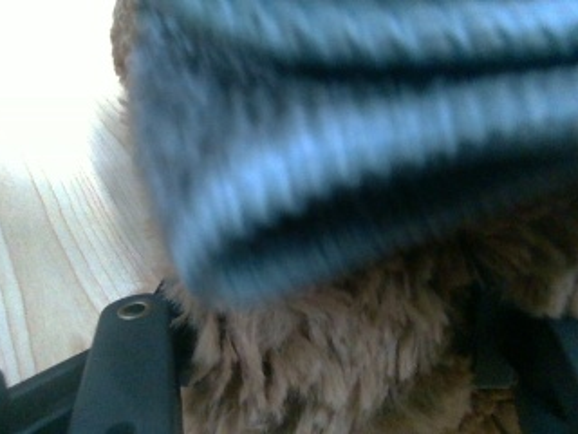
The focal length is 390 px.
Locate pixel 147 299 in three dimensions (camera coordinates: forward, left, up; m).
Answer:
(0.082, 0.030, -0.017)

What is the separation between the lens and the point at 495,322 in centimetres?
7.9

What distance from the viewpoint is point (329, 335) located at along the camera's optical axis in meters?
0.081

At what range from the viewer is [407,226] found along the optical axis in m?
0.081

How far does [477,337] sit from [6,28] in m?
0.391

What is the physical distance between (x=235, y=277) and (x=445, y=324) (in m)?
0.045

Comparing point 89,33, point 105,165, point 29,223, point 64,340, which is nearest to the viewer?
point 64,340

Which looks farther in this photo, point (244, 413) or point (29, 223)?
point (29, 223)

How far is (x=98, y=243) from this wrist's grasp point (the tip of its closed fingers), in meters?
0.106

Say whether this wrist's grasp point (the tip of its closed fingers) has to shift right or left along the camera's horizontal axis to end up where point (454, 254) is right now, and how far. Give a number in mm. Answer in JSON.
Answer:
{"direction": "right", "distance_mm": 24}

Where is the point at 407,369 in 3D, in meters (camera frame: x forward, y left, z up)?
(0.082, -0.025, -0.032)

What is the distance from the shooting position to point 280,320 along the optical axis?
82 mm

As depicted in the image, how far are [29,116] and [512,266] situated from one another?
25.4 centimetres

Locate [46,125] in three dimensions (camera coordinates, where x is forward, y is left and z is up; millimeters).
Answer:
(223, 137, 52)

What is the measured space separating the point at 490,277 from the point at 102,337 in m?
0.076

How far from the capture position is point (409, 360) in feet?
0.267

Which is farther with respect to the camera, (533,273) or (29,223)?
(29,223)

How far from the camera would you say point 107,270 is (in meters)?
0.157

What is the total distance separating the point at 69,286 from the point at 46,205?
1.99 inches

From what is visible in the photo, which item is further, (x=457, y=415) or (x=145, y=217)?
(x=145, y=217)

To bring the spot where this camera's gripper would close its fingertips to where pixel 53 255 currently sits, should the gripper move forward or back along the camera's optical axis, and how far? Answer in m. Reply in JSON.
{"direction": "forward", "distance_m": 0.046}

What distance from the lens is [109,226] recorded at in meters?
0.174

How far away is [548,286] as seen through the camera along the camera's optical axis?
2.93 inches

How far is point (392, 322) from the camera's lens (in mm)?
81

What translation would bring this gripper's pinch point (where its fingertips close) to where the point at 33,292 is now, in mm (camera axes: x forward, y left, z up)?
(32, 104, -21)

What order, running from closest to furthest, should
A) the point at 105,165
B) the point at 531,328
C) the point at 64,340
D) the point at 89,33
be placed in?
1. the point at 531,328
2. the point at 64,340
3. the point at 105,165
4. the point at 89,33
